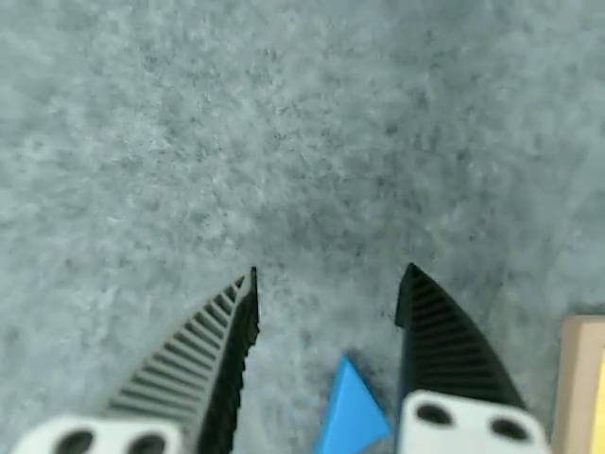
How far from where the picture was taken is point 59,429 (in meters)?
0.069

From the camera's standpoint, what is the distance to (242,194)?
14.9cm

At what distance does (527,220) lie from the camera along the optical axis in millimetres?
161

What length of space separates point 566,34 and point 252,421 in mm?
181

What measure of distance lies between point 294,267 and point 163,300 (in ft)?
0.153

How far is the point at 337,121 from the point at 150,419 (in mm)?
111

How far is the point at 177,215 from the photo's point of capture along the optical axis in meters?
0.146

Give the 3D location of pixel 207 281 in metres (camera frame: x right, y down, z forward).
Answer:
(-0.029, 0.021, 0.149)

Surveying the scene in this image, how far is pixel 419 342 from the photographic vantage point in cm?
9.5

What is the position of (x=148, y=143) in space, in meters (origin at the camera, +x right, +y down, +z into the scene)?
(-0.048, -0.026, 0.143)

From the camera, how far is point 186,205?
0.479 feet

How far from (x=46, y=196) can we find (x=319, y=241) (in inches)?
3.62

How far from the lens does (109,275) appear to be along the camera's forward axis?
0.475 ft

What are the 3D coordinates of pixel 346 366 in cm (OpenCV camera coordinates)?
(1.9, 5.1, 15.1)

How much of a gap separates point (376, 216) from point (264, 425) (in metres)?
0.087

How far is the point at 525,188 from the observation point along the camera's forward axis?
0.524 feet

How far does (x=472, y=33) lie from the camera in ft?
0.502
